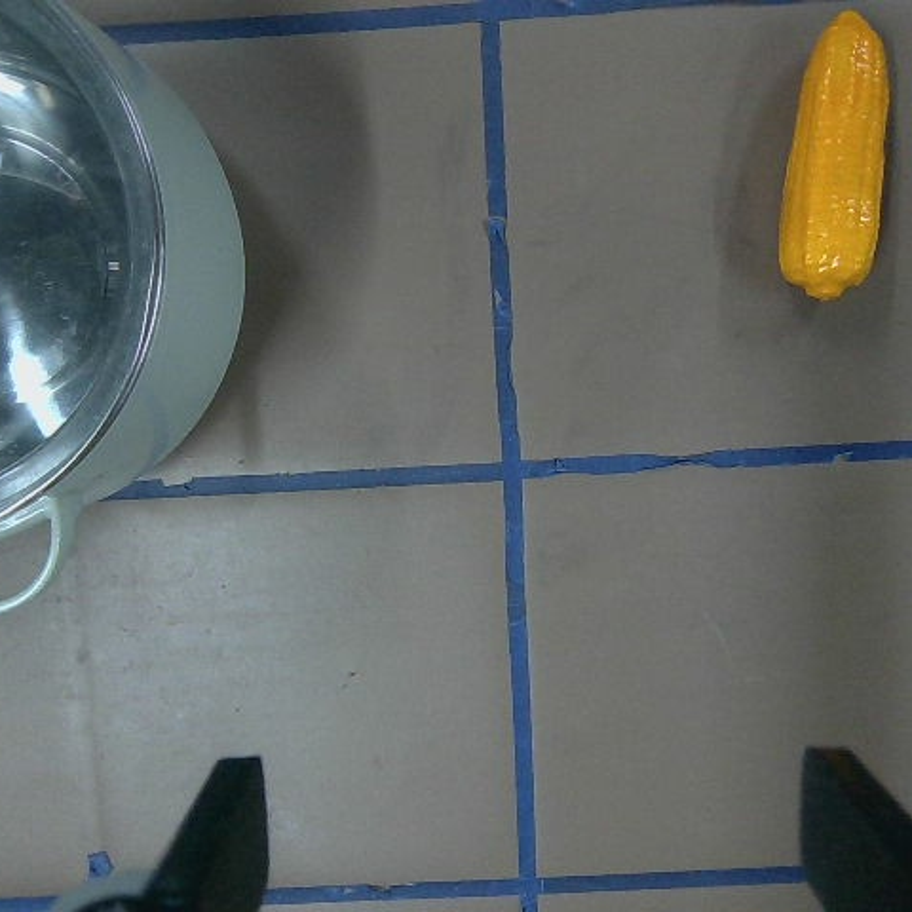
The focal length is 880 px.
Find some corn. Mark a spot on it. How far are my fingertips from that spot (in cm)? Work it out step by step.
Where the fingertips would meet: at (528, 780), depth ≈ 16.0 cm
Corn: at (835, 162), depth ≈ 41.9 cm
Forward = object depth - fingertip depth = 41.9 - 16.0 = 25.9 cm
Right of the fingertips ≈ 16.4 cm
Down from the fingertips ≈ -19.8 cm
Total distance = sqrt(forward^2 + right^2 + down^2) = sqrt(25.9^2 + 16.4^2 + (-19.8)^2) = 36.5 cm
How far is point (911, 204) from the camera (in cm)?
45.6
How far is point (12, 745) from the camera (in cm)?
49.2
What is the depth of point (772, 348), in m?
0.47
